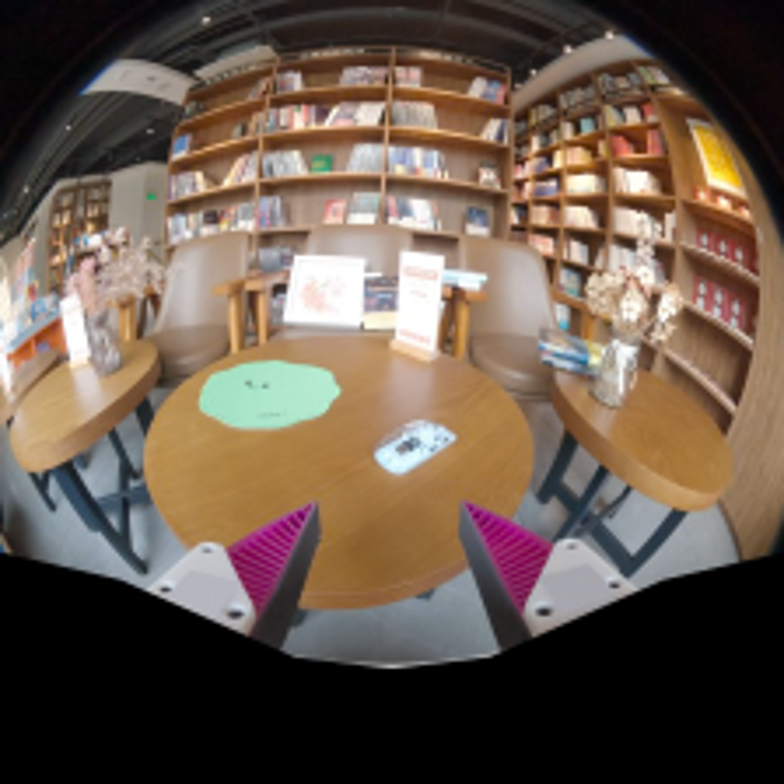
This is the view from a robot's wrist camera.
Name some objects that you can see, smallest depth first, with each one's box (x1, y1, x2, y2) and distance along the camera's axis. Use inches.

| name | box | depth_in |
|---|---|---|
| green placemat | [200, 360, 340, 430] | 18.7 |
| glass vase | [592, 329, 640, 406] | 19.0 |
| white sign stand | [388, 252, 444, 360] | 23.1 |
| book | [539, 329, 606, 368] | 27.8 |
| brown leather chair | [147, 231, 248, 385] | 41.8 |
| book | [364, 276, 399, 329] | 44.5 |
| brown leather chair | [273, 224, 413, 340] | 46.2 |
| brown leather chair | [458, 234, 556, 399] | 48.3 |
| book | [312, 154, 332, 175] | 67.4 |
| book | [466, 206, 490, 234] | 76.1 |
| book | [322, 200, 346, 224] | 78.4 |

